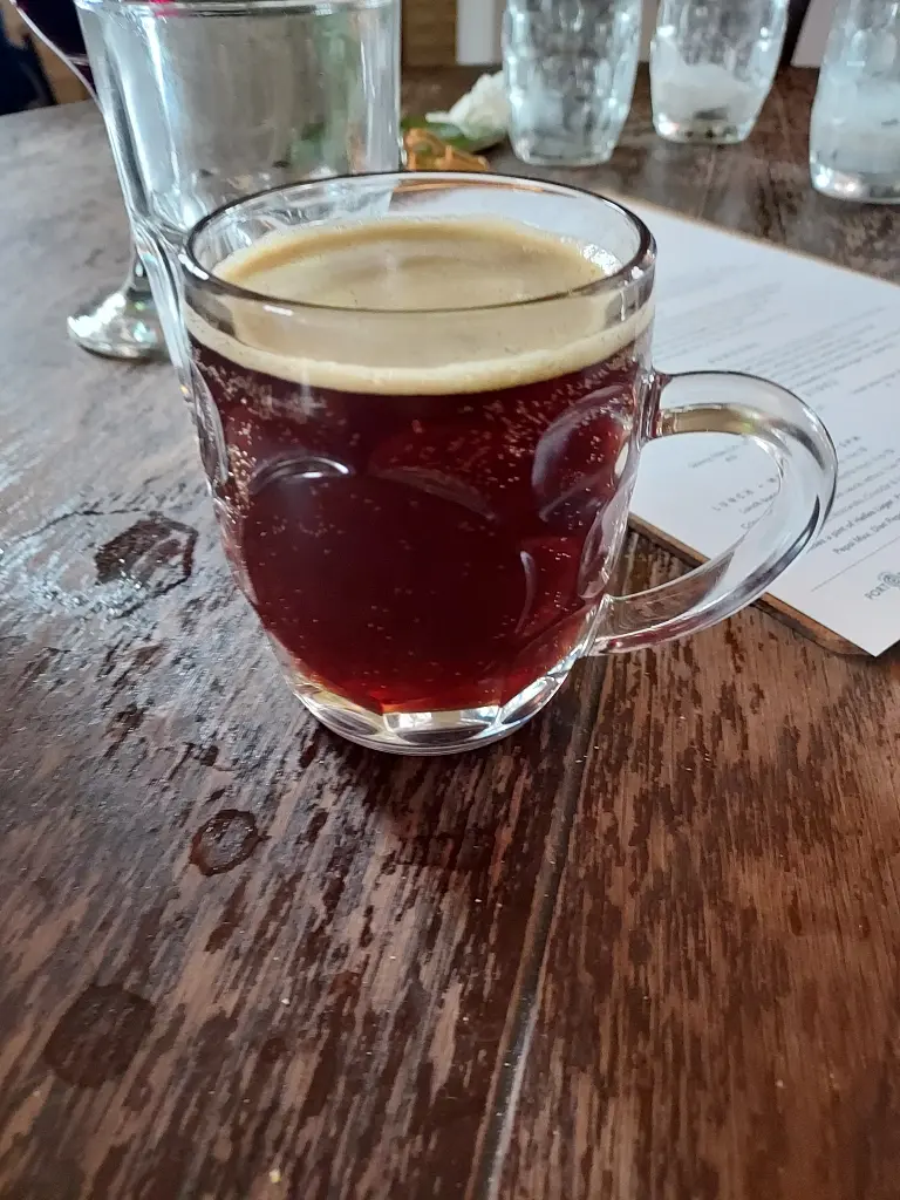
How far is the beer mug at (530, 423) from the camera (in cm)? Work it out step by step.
Endpoints: (201, 459), (835, 459)
Real size ≈ 15.3 cm
Apparent size = 835 - 201 = 634 px
Focal length ≈ 830 px
Depth = focal length × real size / apparent size = 830 × 15.3 / 634 = 20.0 cm
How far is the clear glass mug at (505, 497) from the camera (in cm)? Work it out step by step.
Endpoints: (200, 452), (835, 452)
Real size ≈ 15.4 cm
Apparent size = 835 - 200 = 635 px
Depth = focal length × real size / apparent size = 830 × 15.4 / 635 = 20.1 cm
